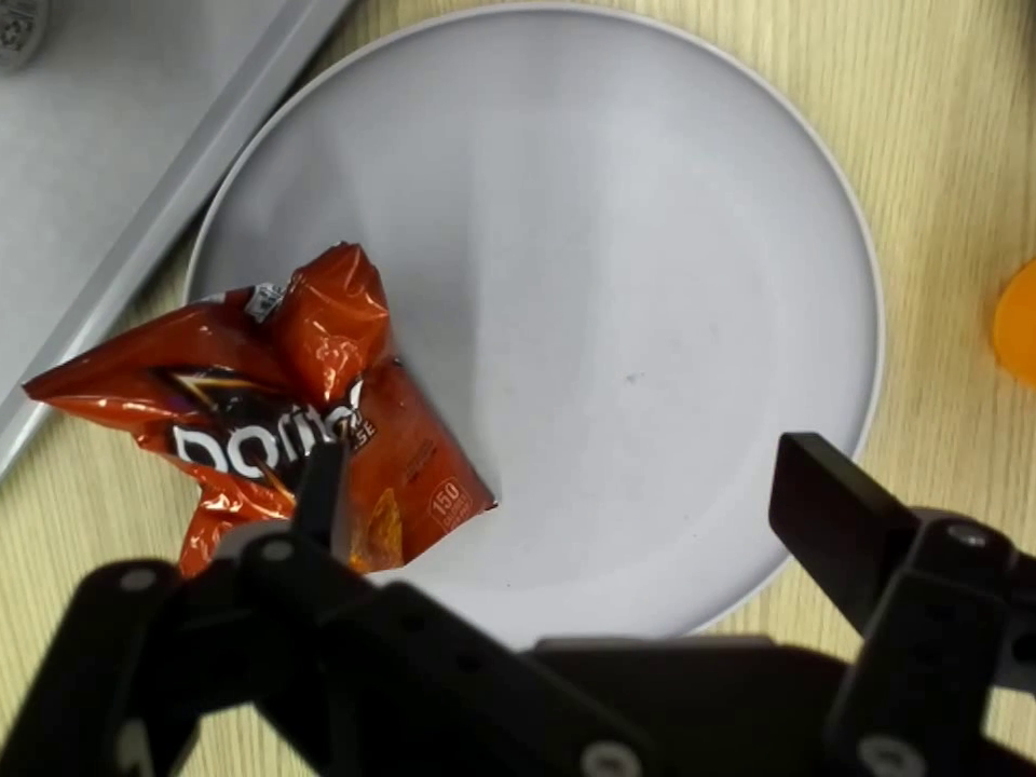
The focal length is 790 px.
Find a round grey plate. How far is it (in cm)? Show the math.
Pixel: (634, 270)
Edges: (375, 42), (764, 585)
Size in pixels = √((764 - 375)² + (585 - 42)²) = 668 px
Real size ≈ 26.2 cm
Distance = focal length × real size / size in pixels = 790 × 26.2 / 668 = 31.0 cm
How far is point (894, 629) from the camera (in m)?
0.085
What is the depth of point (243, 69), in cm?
28.2
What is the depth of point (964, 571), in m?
0.101
